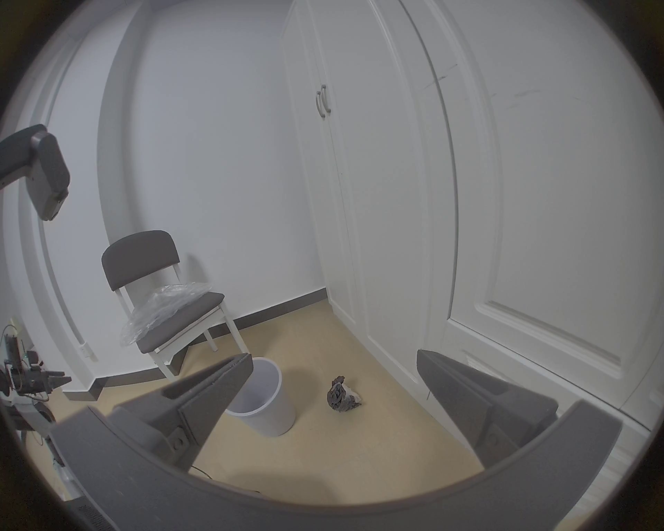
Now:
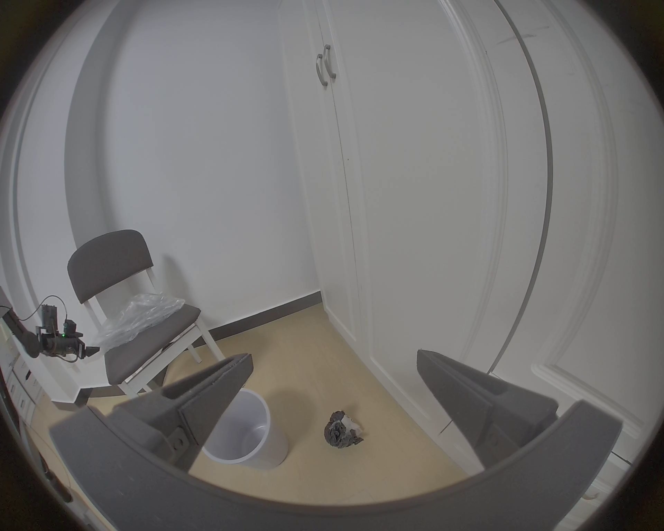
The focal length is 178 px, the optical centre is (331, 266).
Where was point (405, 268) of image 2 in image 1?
[383, 249]
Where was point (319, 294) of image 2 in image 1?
[324, 290]
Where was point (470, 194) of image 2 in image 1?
[413, 192]
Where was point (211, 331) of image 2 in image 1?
[227, 323]
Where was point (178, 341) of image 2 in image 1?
[203, 321]
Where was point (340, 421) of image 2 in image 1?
[341, 384]
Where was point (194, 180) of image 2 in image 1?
[216, 190]
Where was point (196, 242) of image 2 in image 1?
[218, 243]
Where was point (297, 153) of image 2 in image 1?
[304, 168]
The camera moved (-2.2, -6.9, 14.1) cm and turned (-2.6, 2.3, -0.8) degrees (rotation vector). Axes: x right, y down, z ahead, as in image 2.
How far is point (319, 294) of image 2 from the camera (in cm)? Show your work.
Same point in image 1: (324, 290)
Lens distortion: small
With the camera's turn undone = (324, 290) rotated by (2.6, -2.3, 0.8) degrees = (317, 282)
Disparity in y = 282 - 294 = -12 px
Pixels from centre = 282 - 266 = 16 px
Depth = (focal length * move down - pixels from centre * move ahead) / disparity = (178 * (-6.9) - 16 * 14.1) / (-12) = (-1228.2 - 225.6) / (-12) = -1453.8 / (-12) = 121.1 cm
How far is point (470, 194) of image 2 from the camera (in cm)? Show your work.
Same point in image 1: (413, 192)
Lens distortion: too large to triangulate
Depth by eye ≈ 17.9 cm
